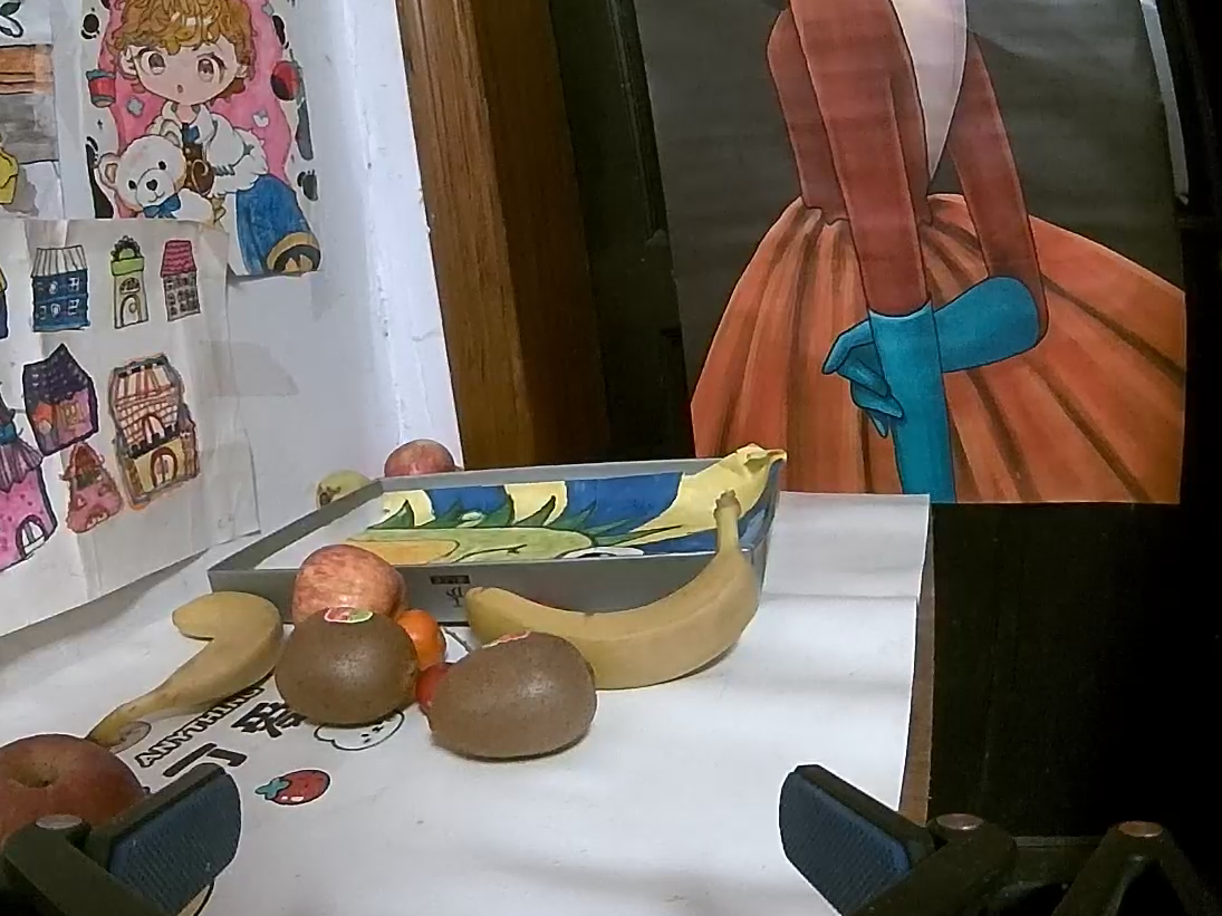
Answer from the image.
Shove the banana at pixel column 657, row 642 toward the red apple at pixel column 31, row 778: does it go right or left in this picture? left
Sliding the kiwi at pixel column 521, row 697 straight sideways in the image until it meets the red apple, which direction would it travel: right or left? left
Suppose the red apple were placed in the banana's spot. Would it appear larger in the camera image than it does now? no
